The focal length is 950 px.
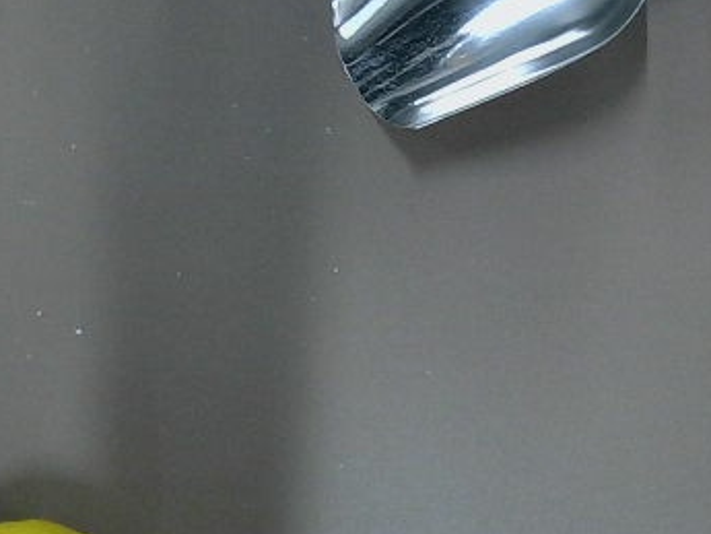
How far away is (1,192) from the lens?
1.483ft

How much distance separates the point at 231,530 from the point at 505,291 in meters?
0.161

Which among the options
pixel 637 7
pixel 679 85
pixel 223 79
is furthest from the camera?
pixel 223 79

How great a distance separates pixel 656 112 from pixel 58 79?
0.271m

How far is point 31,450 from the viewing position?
44.9cm

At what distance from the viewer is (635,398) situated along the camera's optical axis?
1.358ft

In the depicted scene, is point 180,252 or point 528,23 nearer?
point 528,23

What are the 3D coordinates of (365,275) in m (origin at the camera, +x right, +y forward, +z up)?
(0.005, 0.430, -0.004)

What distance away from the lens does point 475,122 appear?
42.4 cm

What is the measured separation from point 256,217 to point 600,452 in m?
0.186

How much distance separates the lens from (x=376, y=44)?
412 mm

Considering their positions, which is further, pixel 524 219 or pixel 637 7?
pixel 524 219

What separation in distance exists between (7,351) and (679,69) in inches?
12.88

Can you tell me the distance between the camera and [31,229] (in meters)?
0.450

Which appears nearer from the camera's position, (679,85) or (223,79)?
(679,85)

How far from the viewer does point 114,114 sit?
446 mm

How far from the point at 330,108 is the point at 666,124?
0.152 meters

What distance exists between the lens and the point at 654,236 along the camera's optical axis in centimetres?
41.3

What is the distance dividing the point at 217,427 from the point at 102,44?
181mm

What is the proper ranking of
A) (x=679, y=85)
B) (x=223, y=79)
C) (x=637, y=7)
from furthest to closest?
1. (x=223, y=79)
2. (x=679, y=85)
3. (x=637, y=7)

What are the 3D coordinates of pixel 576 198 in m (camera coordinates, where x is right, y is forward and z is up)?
(0.098, 0.418, 0.030)

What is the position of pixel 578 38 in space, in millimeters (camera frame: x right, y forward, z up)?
(92, 387, 95)

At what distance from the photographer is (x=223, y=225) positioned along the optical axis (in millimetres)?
439
